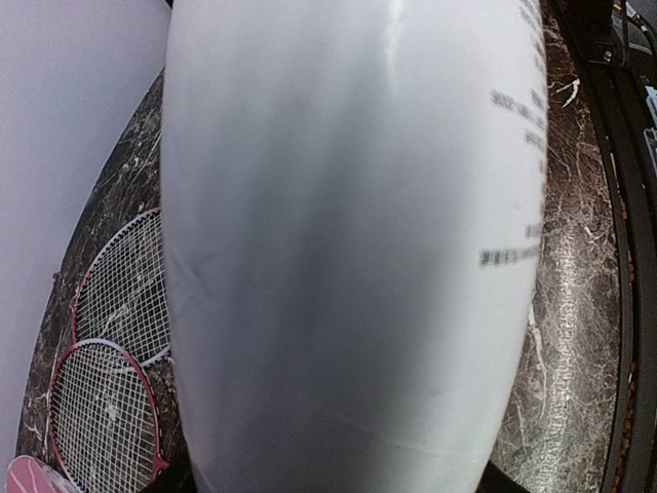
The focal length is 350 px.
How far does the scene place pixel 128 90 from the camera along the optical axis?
582 mm

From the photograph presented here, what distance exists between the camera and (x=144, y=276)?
0.376 metres

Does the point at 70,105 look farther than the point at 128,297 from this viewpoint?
Yes

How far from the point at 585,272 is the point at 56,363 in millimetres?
617

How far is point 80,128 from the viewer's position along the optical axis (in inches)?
19.71

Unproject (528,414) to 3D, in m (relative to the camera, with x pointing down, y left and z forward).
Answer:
(0.116, -0.145, 0.197)

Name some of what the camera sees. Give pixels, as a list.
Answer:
- tube [349, 257]

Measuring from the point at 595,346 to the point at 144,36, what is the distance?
0.862 meters

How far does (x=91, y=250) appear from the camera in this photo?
444mm

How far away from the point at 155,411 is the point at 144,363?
0.056 meters

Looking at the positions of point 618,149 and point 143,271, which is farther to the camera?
point 143,271

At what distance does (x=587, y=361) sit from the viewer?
0.638 feet

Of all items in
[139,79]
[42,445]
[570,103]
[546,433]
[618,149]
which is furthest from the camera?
[139,79]

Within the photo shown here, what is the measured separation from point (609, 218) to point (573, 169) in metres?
0.055

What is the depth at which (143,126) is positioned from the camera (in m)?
0.529

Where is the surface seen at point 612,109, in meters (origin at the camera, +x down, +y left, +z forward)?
(-0.142, -0.300, 0.255)

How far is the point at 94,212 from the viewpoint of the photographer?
48.0cm

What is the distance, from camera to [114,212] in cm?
45.7
